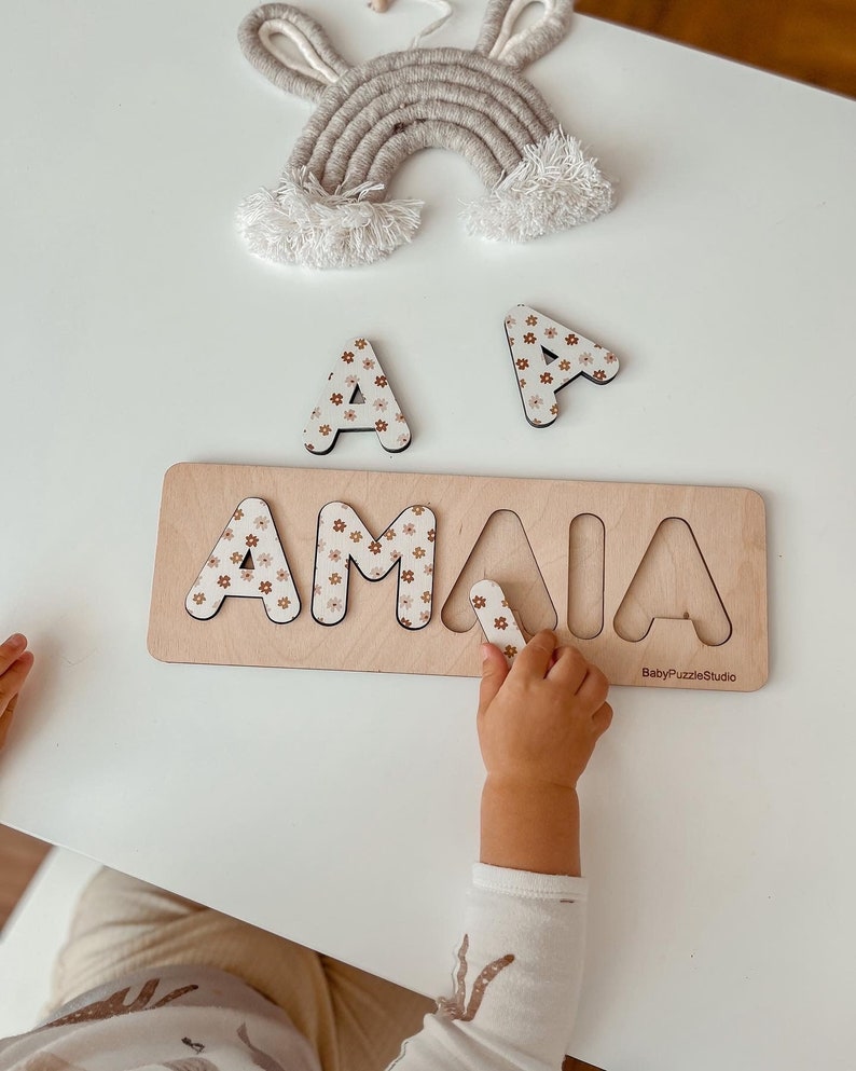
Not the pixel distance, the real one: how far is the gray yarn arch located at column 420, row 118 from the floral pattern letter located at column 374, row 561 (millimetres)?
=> Around 238mm.
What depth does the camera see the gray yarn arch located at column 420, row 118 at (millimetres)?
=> About 620mm from the camera.
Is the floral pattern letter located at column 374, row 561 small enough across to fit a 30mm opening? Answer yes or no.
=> No.
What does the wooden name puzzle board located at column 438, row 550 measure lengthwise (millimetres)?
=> About 301mm, I think.
